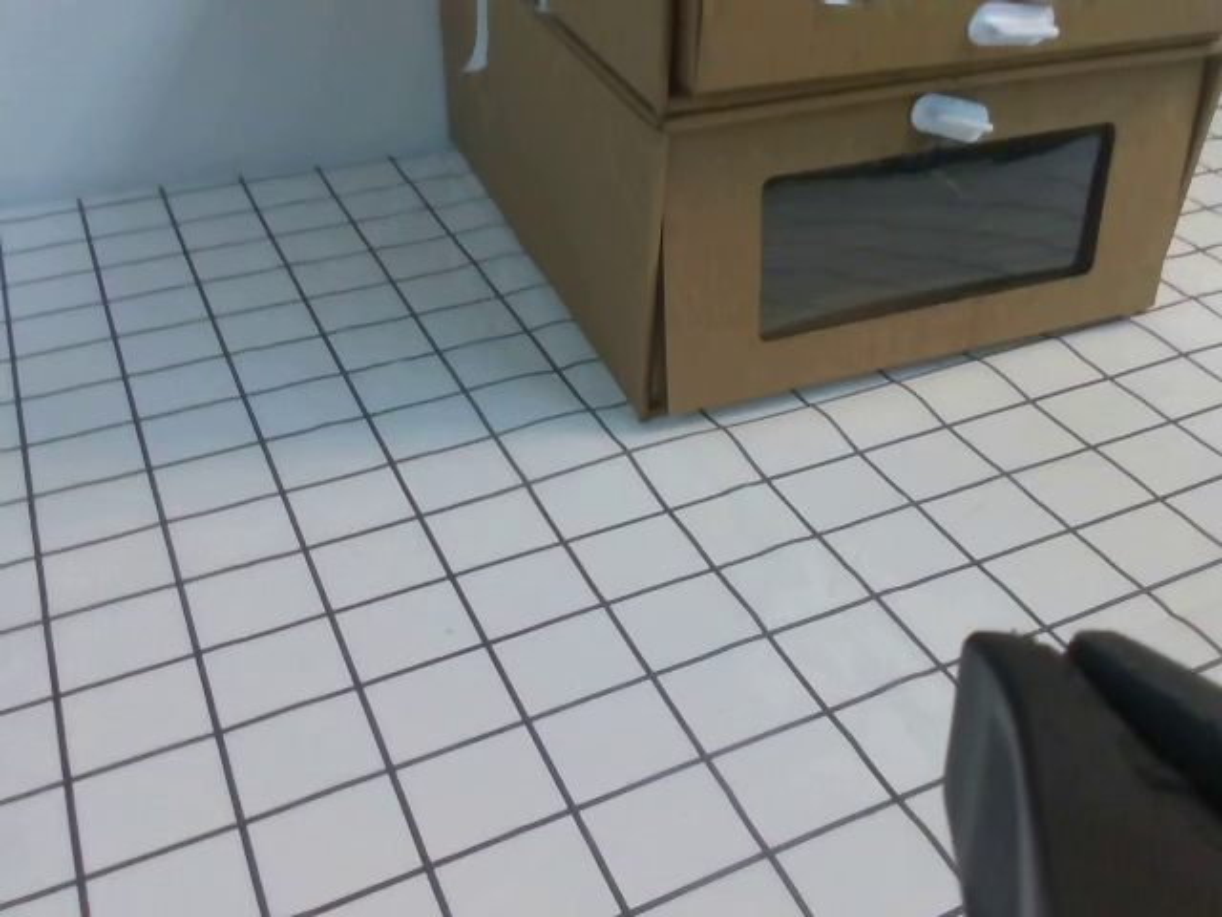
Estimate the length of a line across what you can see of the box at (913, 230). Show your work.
True span: about 34.7 cm
Endpoints: (495, 202), (1166, 247)
Span in pixels = sqrt((1166 - 495)^2 + (247 - 202)^2) = 673 px
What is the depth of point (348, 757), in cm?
37.6
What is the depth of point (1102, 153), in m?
0.52
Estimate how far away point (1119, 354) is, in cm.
55.9
